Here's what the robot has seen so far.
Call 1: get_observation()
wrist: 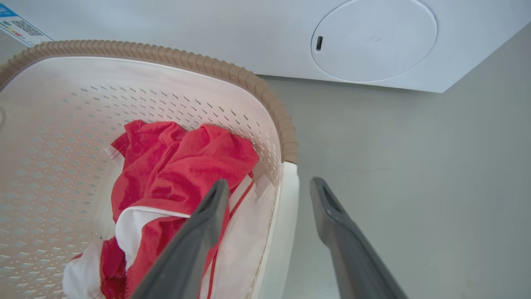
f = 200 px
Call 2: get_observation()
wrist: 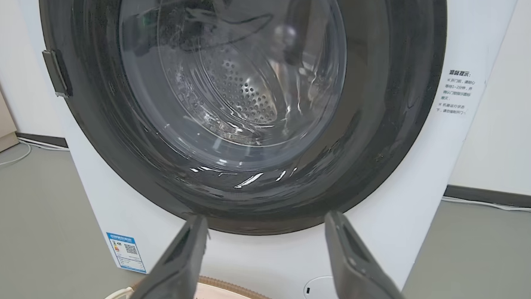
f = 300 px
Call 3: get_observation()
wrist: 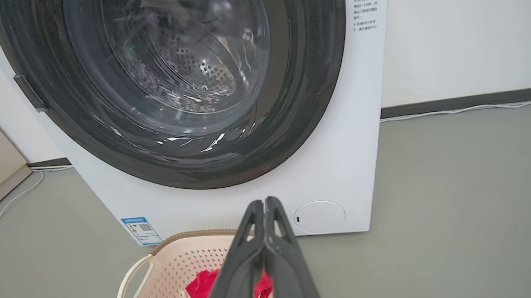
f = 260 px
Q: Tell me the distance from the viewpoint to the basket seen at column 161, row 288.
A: Approx. 48.5cm.
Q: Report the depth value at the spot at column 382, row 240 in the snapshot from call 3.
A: Approx. 55.2cm.
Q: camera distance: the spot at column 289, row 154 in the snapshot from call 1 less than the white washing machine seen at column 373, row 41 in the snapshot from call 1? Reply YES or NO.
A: YES.
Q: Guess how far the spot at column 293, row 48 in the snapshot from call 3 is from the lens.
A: Approx. 33.8cm.
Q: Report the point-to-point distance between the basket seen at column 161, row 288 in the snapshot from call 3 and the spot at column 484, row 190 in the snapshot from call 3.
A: Approx. 75.8cm.
